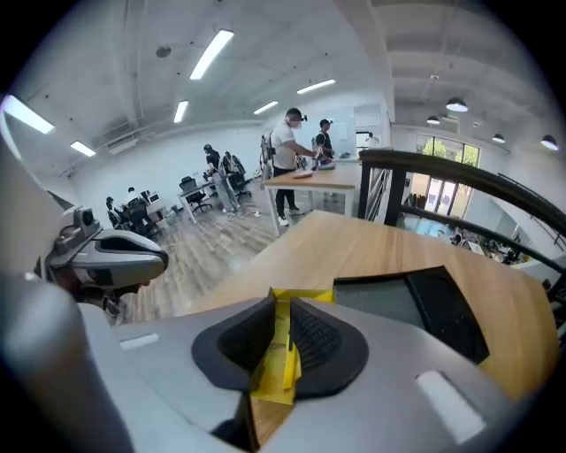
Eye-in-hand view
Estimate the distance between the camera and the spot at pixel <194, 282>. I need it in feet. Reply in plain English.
Depth: 5 ft.
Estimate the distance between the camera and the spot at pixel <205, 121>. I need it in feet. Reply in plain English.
Depth: 12 ft.
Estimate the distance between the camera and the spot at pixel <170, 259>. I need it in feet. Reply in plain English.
Depth: 6 ft.
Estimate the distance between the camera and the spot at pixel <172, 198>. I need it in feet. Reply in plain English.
Depth: 13 ft.
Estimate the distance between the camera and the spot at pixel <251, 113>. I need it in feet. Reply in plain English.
Depth: 15 ft.
